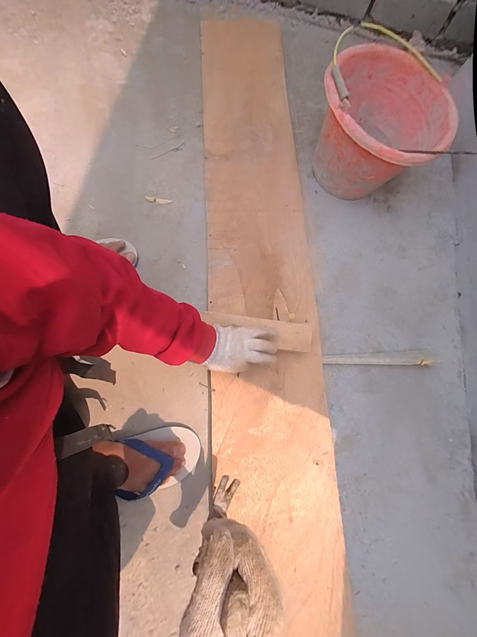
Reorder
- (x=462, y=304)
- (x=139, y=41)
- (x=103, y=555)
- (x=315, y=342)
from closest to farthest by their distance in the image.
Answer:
(x=103, y=555) < (x=315, y=342) < (x=462, y=304) < (x=139, y=41)

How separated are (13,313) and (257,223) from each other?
0.52 meters

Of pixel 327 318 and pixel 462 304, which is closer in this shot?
pixel 327 318

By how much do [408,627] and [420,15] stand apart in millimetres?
1533

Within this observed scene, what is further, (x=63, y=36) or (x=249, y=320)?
(x=63, y=36)

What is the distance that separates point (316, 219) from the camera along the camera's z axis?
633 mm

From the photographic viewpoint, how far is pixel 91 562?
0.32 m

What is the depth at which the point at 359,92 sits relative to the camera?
0.60m

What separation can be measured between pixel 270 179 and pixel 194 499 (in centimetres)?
71.4

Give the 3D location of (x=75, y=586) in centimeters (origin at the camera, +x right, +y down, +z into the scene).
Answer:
(-19.2, 31.5, 29.8)

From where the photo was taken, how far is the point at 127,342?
0.31 meters

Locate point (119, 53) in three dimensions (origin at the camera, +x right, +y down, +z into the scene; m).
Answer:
(-0.332, -0.741, 0.708)

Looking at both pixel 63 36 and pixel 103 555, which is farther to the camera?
pixel 63 36

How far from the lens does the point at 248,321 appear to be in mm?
508

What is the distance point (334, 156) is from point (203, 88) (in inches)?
16.13

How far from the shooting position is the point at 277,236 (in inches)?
23.44

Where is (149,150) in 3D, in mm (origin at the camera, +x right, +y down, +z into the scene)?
(-227, -426, 642)

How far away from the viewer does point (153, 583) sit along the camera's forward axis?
43.8cm

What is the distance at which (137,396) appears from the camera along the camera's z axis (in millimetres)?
513

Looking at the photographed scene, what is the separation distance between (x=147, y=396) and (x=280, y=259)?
1.352ft

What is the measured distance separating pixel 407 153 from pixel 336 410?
1.721 ft

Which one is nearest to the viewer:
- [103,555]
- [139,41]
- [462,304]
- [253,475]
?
[103,555]

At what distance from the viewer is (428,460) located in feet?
1.74
